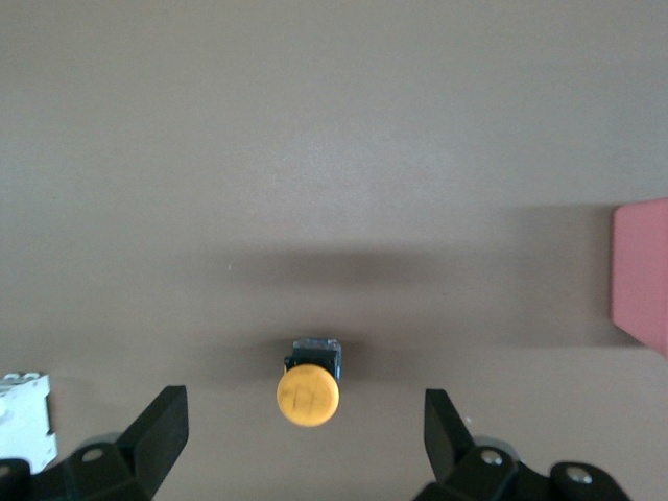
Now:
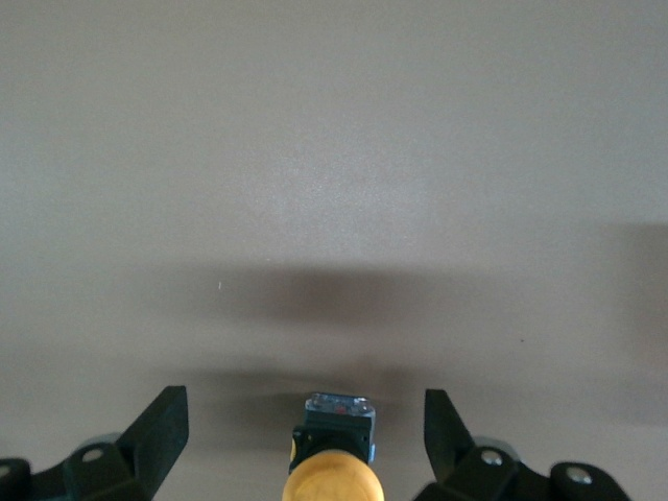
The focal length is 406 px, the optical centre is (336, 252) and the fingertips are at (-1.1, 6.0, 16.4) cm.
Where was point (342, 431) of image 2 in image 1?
[317, 358]
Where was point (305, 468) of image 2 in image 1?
[289, 373]
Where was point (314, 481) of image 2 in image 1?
[295, 381]
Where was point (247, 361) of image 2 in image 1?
[251, 318]
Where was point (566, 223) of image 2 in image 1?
[472, 210]
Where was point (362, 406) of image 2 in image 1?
[333, 344]
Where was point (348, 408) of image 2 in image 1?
[322, 346]
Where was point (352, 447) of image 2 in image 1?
[322, 364]
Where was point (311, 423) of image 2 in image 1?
[296, 354]
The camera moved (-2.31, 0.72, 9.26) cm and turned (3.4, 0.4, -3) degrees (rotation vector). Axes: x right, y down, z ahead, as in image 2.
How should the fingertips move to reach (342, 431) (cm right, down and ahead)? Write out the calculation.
In image 1: (317, 358)
Lens distortion: small
Corrected for the turn = (317, 358) rotated by (-3.4, -0.4, 3) degrees = (308, 383)
Shift in y = 383 - 431 = -48 px
Pixels from centre = 383 - 252 = 131 px
Depth = (focal length * move down - pixels from centre * move ahead) / shift = (406 * 0.72 - 131 * 9.26) / (-48) = (292.32 - 1213.06) / (-48) = -920.74 / (-48) = 19.2 cm
Right of the camera = (x - centre x) * depth / focal length = (342 - 336) * 19.2 / 406 = 0.3 cm
Down from the camera = (y - centre y) * depth / focal length = (431 - 252) * 19.2 / 406 = 8.5 cm
Offset = (right, down, depth) - fingertips = (0.3, 8.5, 19.2) - (-1.1, 6.0, 16.4) = (1.4, 2.5, 2.8) cm
Between the fingers? no
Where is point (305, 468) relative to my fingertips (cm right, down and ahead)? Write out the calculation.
In image 1: (289, 373)
Lens distortion: small
Corrected for the turn = (289, 373) rotated by (-3.4, -0.4, 3) degrees = (278, 397)
Shift in y = 397 - 468 = -71 px
Pixels from centre = 397 - 252 = 145 px
Depth = (focal length * move down - pixels from centre * move ahead) / shift = (406 * 0.72 - 145 * 9.26) / (-71) = (292.32 - 1342.7) / (-71) = -1050.38 / (-71) = 14.8 cm
Right of the camera = (x - centre x) * depth / focal length = (305 - 336) * 14.8 / 406 = -1.1 cm
Down from the camera = (y - centre y) * depth / focal length = (468 - 252) * 14.8 / 406 = 7.9 cm
Offset = (right, down, depth) - fingertips = (-1.1, 7.9, 14.8) - (-1.1, 6.0, 16.4) = (0.0, 1.9, -1.6) cm
Between the fingers? maybe
